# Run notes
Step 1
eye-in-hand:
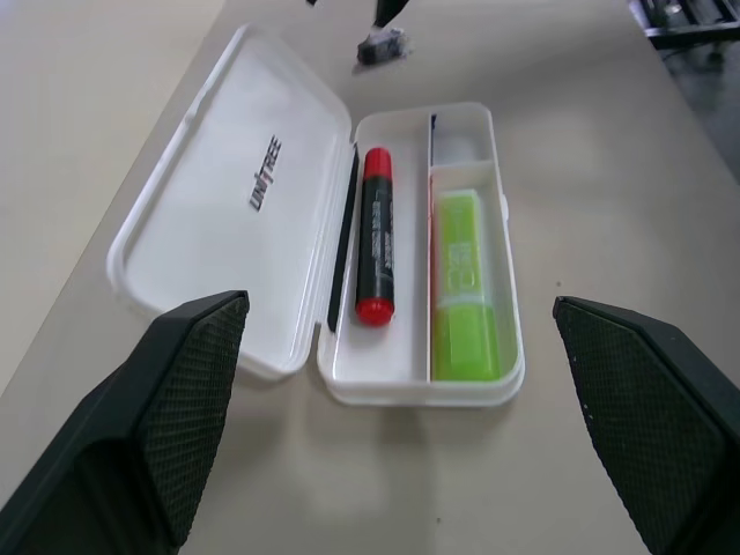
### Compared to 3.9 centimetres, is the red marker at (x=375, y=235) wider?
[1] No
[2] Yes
1

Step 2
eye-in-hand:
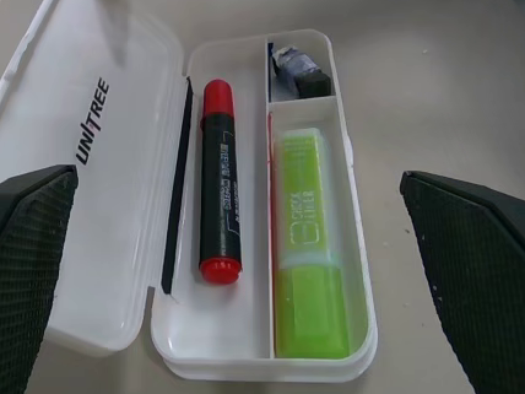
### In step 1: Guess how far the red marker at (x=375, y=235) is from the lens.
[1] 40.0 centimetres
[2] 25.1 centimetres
2

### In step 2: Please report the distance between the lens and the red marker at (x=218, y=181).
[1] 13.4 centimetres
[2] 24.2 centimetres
2

